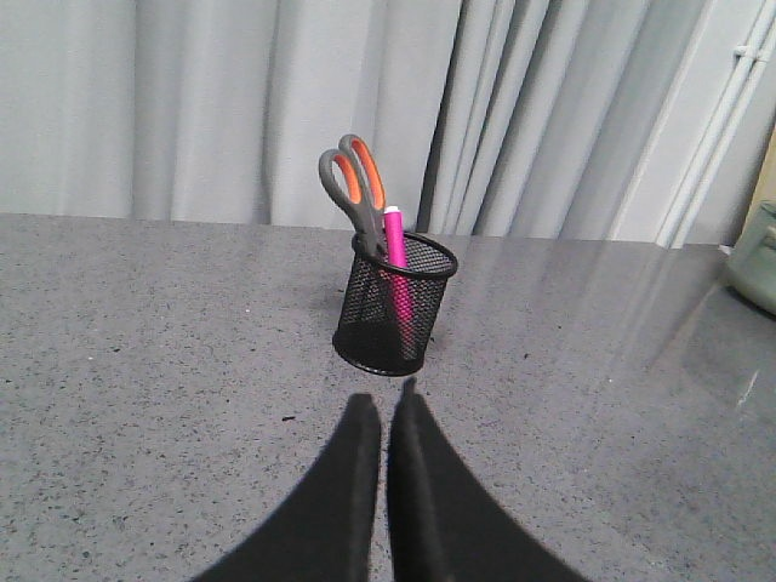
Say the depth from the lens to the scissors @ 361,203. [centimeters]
47.4
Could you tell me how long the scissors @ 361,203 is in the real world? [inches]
3.3
